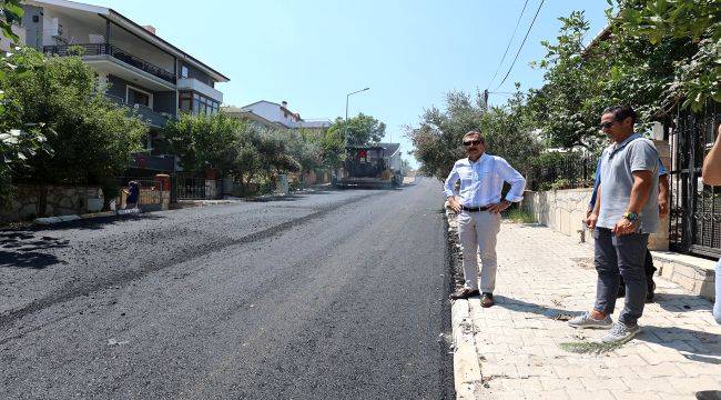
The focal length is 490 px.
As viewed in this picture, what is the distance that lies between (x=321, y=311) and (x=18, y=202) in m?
11.4

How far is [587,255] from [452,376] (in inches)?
211

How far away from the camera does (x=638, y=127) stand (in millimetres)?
6066

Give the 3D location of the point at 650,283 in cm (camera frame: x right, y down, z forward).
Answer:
(276, 80, 463)

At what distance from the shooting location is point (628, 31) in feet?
10.3

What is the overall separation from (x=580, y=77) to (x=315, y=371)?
346 inches

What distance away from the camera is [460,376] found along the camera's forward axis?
3271 mm

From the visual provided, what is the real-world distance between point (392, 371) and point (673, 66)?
198 inches

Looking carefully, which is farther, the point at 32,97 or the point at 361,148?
the point at 361,148

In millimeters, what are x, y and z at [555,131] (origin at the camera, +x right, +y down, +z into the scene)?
(3983, -1396, 9938)

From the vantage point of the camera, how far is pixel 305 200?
69.7 ft

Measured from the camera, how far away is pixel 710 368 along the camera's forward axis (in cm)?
313

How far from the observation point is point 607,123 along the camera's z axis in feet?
12.6

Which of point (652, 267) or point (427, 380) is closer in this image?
point (427, 380)

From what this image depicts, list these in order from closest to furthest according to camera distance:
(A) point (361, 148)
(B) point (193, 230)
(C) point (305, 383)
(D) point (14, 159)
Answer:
(C) point (305, 383) < (D) point (14, 159) < (B) point (193, 230) < (A) point (361, 148)

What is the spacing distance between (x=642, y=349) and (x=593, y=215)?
1.19m

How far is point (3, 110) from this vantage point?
5137 mm

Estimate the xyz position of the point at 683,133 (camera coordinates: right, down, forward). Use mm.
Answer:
(3783, -772, 5684)

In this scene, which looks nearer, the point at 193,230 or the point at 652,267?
the point at 652,267

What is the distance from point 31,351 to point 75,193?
1216 cm

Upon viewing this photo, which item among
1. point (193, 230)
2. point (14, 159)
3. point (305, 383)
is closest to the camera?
point (305, 383)

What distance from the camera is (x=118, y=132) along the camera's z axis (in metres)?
14.8

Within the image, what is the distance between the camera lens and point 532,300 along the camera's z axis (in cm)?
504
